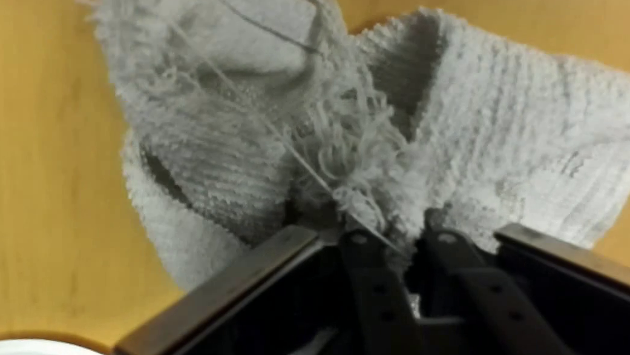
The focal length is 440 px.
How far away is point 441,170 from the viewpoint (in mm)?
144

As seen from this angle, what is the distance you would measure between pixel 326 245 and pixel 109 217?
153 mm

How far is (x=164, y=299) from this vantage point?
250 millimetres

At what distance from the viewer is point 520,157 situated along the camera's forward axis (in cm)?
14.5

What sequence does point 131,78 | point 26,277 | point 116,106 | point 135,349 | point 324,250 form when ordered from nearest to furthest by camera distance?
point 135,349, point 324,250, point 131,78, point 116,106, point 26,277

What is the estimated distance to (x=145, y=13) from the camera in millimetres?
151

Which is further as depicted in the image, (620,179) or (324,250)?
(620,179)

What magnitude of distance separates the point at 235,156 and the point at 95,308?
0.565 feet

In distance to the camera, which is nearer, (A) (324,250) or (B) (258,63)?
(A) (324,250)

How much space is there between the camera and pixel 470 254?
4.56 inches

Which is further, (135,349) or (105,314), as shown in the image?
(105,314)

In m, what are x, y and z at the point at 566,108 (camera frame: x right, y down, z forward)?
(0.081, -0.022, 0.145)

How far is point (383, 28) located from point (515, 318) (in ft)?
0.361

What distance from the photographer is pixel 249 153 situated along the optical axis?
149mm

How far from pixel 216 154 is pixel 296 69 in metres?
0.042

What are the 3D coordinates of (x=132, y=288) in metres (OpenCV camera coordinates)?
(-0.103, 0.063, 0.249)

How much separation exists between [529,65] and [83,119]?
188 millimetres

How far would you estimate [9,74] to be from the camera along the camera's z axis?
0.200 m

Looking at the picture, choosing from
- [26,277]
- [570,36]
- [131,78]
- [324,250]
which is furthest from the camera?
[26,277]

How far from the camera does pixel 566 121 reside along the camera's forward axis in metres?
0.145

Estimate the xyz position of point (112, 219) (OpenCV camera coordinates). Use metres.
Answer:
(-0.106, 0.022, 0.230)

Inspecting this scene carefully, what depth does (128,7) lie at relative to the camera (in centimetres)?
15.2

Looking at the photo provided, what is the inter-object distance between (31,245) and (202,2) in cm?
17.8
